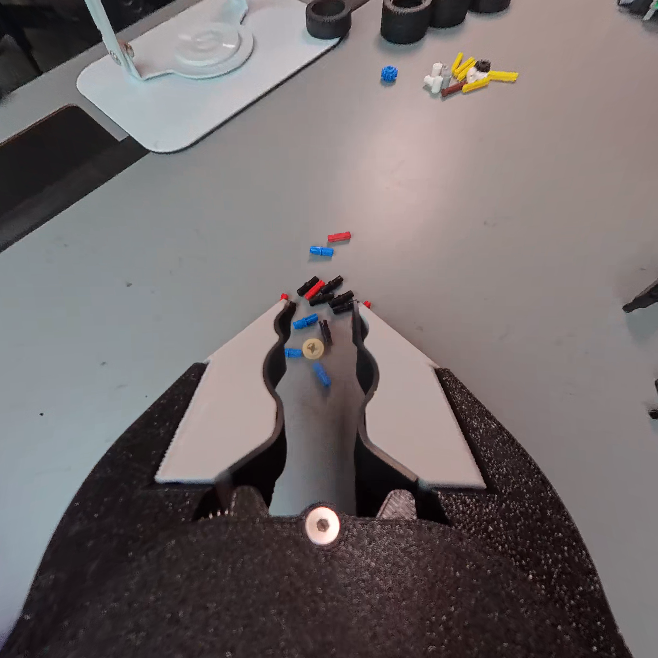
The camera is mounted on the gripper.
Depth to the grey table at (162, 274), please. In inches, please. Roughly 7.9in.
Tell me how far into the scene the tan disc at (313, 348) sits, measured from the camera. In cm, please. Roughly 17.4cm.
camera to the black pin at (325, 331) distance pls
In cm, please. Roughly 17.7cm.
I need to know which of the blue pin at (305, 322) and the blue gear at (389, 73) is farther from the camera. The blue gear.
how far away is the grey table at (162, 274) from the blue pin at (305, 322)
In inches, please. Roughly 4.3in.
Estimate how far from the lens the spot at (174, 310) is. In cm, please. Roughly 19.1cm.
